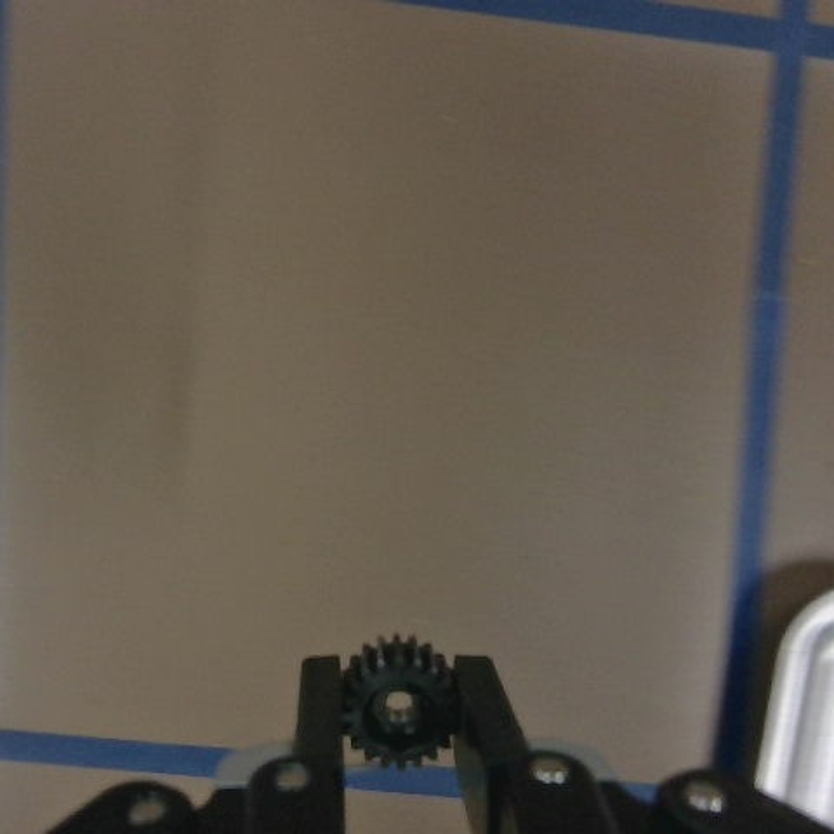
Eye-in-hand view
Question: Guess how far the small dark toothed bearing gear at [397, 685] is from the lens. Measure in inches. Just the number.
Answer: 5.6

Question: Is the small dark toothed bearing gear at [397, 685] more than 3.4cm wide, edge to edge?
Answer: no

